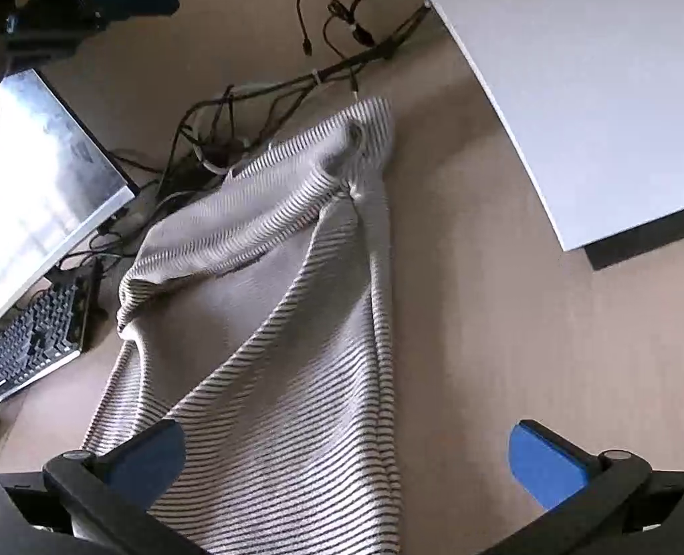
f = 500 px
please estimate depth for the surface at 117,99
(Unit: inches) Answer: 24.5
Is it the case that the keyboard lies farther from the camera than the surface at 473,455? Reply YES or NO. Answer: YES
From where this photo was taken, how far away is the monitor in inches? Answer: 20.2
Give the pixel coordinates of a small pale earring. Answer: not found
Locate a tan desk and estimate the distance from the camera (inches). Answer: 540,354, 7.8 inches
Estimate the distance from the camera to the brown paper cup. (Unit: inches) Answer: not found
